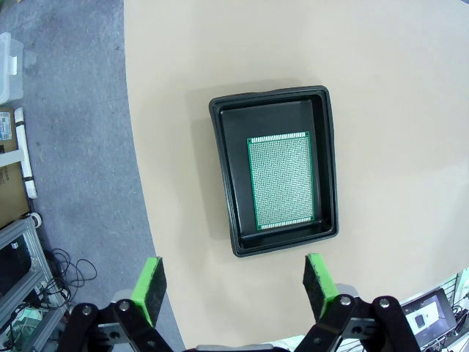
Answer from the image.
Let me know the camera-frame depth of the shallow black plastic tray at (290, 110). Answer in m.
Approx. 0.308 m.
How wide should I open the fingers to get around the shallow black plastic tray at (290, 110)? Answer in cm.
Approx. 13.4 cm.
